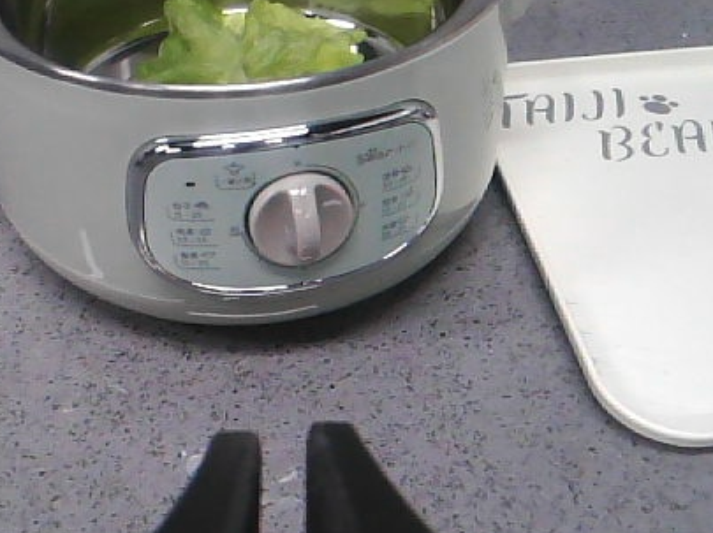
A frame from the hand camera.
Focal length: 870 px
If only the right half of the picture were kept, would the pot at (x=249, y=201) be cropped out? yes
Compared with the right side of the image, does the left side show more or less of the cream-white tray at (x=682, y=183)? less
